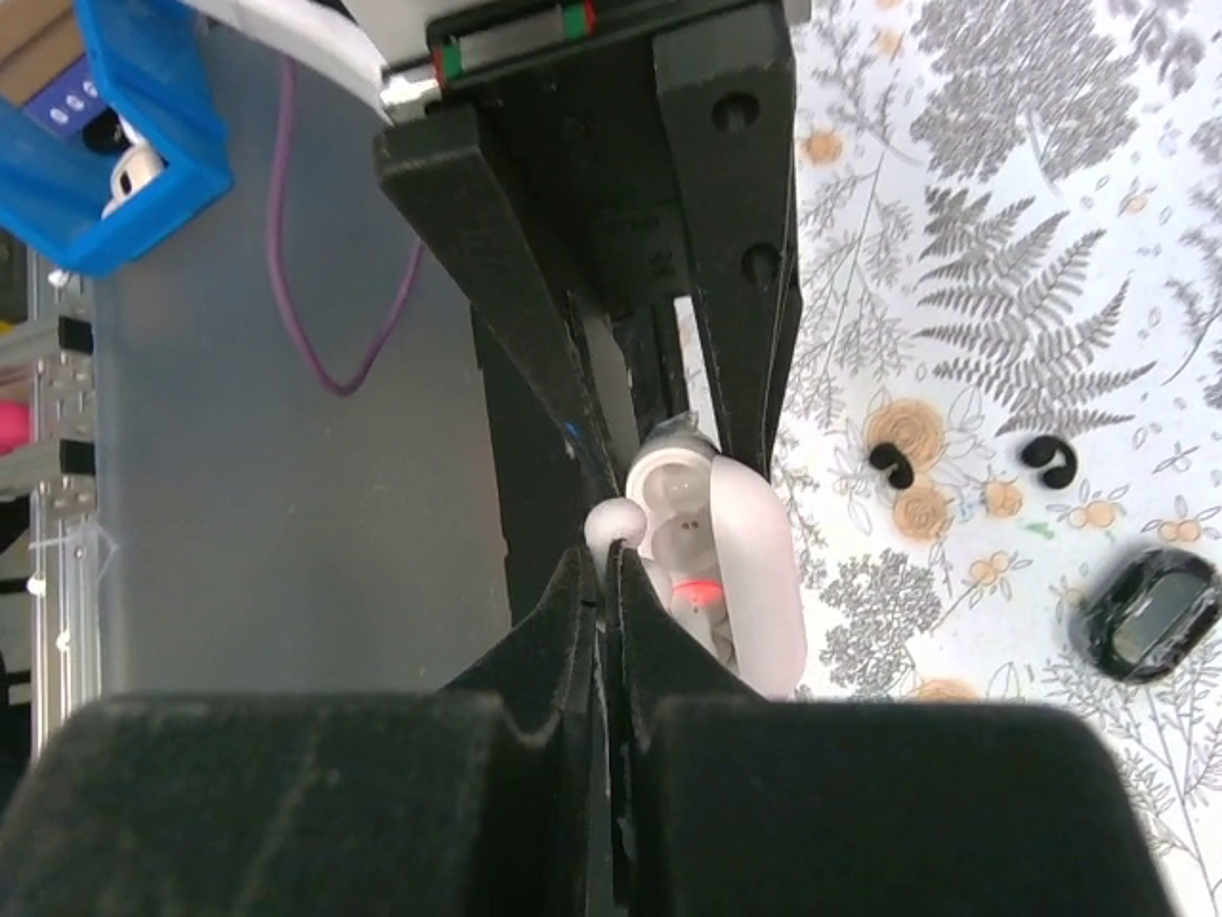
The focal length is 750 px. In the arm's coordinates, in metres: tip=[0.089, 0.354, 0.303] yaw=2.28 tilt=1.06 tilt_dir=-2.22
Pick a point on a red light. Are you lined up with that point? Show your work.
Red light: at (697, 591)
Going straight down, the gripper lands at: (794, 573)
Error right in the picture ≈ 0.010 m, ignoring height (the point only appears left of the landing spot because of the viewpoint)
Error up in the picture ≈ -0.006 m
Picture right, in the arm's axes = (cos(yaw), sin(yaw)) = (cos(2.28), sin(2.28)) = (-0.651, 0.759)
Picture up, in the arm's axes = (-sin(yaw), cos(yaw)) = (-0.759, -0.651)
Move = error right × picture right + error up × picture up = 0.010 × (-0.651, 0.759) + (-0.006) × (-0.759, -0.651) = (-0.002, 0.011) m
Target = tip + move = (0.089, 0.354) + (-0.002, 0.011) = (0.087, 0.365) m
Length of the move = √((-0.002)² + 0.011²) = 0.011 m
Lined up (within 0.02 m)? 0.011 < 0.02, so yes
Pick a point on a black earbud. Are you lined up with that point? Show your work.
Black earbud: at (1041, 449)
Going straight down, the gripper lands at: (794, 573)
Error right in the picture ≈ 0.124 m
Error up in the picture ≈ 0.061 m
Picture right, in the arm's axes = (cos(yaw), sin(yaw)) = (cos(2.28), sin(2.28)) = (-0.651, 0.759)
Picture up, in the arm's axes = (-sin(yaw), cos(yaw)) = (-0.759, -0.651)
Move = error right × picture right + error up × picture up = 0.124 × (-0.651, 0.759) + 0.061 × (-0.759, -0.651) = (-0.127, 0.054) m
Target = tip + move = (0.089, 0.354) + (-0.127, 0.054) = (-0.038, 0.408) m
Length of the move = √((-0.127)² + 0.054²) = 0.138 m
Lined up (within 0.02 m)? 0.138 ≥ 0.02, so no
